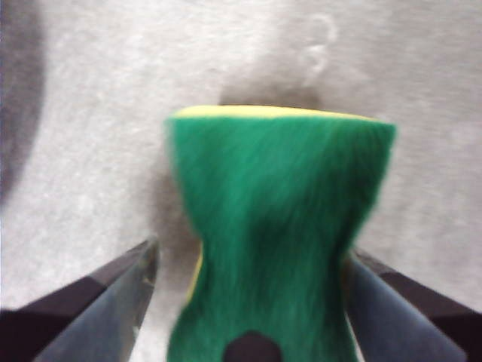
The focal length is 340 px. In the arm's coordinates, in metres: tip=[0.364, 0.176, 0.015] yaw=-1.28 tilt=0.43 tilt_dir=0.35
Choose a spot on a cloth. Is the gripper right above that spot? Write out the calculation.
Cloth: at (279, 227)
Going straight down, the gripper lands at: (246, 245)
Gap right in the image ≈ 0.010 m
Gap up in the image ≈ 0.010 m
Image right, in the arm's axes = (cos(yaw), sin(yaw)) = (cos(-1.28), sin(-1.28)) = (0.287, -0.958)
Image up, in the arm's axes = (-sin(yaw), cos(yaw)) = (0.958, 0.287)
Move = gap right × image right + gap up × image up = 0.010 × (0.287, -0.958) + 0.010 × (0.958, 0.287) = (0.012, -0.007) m
Goal = tip + move = (0.364, 0.176) + (0.012, -0.007) = (0.376, 0.169) m
Distance to move = √(0.012² + (-0.007)²) = 0.014 m
Lined up (within 0.02 m)? 0.014 < 0.02, so yes
